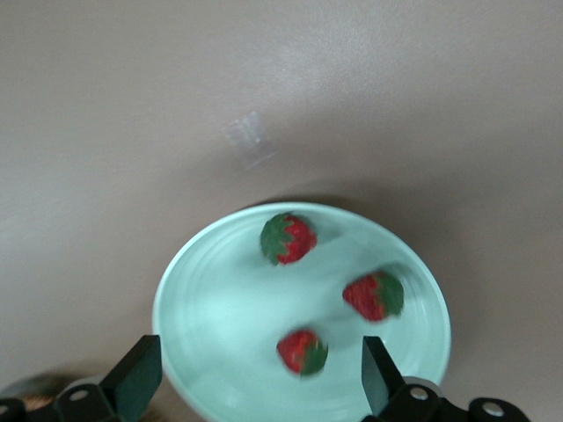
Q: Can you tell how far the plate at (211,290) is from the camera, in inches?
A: 9.5
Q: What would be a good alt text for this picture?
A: A robot gripper reaches toward red fruit with leafy tops on a round dish.
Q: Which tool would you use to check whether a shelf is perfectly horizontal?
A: A spirit level
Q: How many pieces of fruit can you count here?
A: Three
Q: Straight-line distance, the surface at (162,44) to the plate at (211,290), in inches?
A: 6.4
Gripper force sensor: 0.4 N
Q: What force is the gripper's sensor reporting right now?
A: 0.4 N
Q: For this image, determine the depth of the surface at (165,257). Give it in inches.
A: 9.8
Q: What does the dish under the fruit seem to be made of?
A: Probably plastic
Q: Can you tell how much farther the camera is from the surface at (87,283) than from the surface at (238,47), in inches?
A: 2.5
